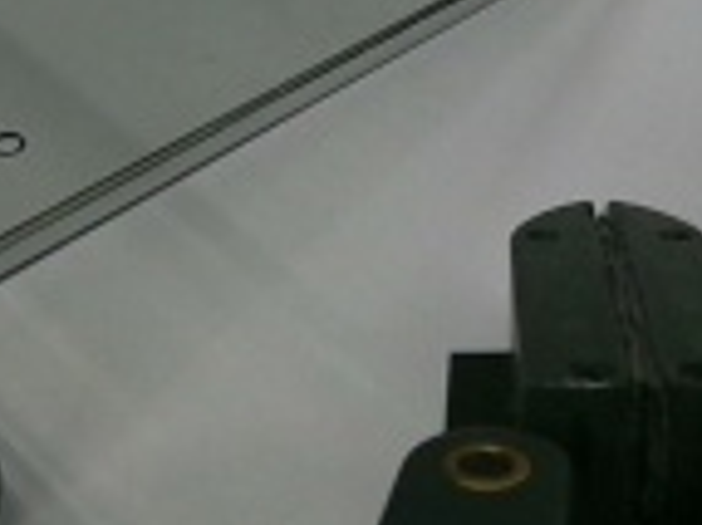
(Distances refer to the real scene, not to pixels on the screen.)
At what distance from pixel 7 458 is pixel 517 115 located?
2.98 inches

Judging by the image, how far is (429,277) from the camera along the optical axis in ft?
0.438

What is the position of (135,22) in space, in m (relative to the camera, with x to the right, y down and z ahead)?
(-0.030, -0.035, 0.159)

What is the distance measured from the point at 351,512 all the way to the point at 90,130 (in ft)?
0.212

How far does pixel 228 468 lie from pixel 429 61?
0.203 ft

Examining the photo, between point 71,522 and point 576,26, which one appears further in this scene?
point 576,26

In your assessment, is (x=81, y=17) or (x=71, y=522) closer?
(x=71, y=522)

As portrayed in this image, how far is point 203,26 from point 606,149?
0.060 metres

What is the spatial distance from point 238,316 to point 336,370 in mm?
15

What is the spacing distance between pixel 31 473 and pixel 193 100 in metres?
0.053

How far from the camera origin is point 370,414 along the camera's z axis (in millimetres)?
126

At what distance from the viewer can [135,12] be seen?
16.0 centimetres

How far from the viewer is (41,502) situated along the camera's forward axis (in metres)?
0.127

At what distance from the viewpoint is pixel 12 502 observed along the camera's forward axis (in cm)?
12.7

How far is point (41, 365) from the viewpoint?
0.443ft

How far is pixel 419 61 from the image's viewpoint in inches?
5.88

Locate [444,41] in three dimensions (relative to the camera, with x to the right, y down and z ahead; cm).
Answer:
(1.4, -3.1, 15.0)

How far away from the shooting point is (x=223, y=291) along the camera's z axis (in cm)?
13.7

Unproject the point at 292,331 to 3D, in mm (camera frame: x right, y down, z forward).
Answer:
(-7, 8, 133)

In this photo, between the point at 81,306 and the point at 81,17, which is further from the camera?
the point at 81,17

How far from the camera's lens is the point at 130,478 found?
0.416ft
